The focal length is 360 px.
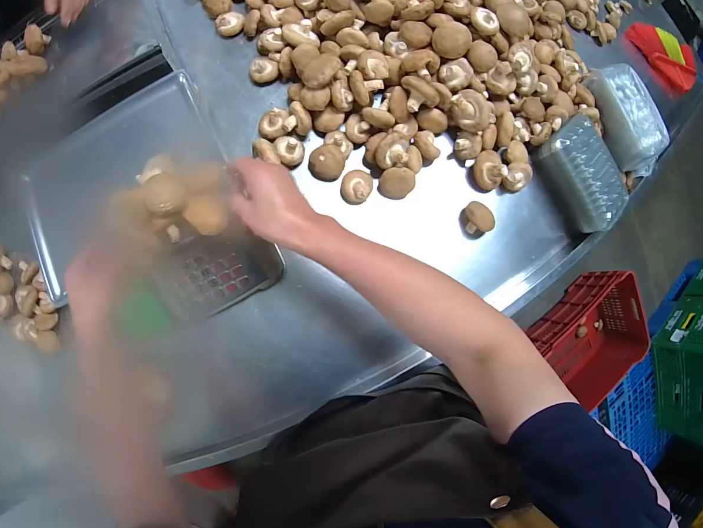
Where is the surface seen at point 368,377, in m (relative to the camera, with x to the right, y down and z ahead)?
(0.032, 0.178, 0.552)

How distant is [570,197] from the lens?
0.540 m

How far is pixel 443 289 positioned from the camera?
343mm

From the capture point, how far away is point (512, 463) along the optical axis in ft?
0.722

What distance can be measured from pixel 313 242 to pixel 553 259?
1.624ft

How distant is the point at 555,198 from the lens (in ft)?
1.910

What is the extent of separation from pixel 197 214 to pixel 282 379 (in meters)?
0.297

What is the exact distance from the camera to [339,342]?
545 mm

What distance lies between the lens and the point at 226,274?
488 millimetres

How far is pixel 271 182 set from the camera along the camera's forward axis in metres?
0.349

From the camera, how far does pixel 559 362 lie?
146.2cm

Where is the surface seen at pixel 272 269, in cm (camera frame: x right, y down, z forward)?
(-11.3, 0.9, 51.0)

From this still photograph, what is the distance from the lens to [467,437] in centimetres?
29.1

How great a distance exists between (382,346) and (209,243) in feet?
0.999

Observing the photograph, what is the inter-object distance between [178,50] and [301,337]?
0.561 metres

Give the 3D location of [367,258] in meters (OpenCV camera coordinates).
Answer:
(0.016, -0.005, 0.353)

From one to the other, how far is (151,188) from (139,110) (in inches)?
7.45

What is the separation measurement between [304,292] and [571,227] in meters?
0.501
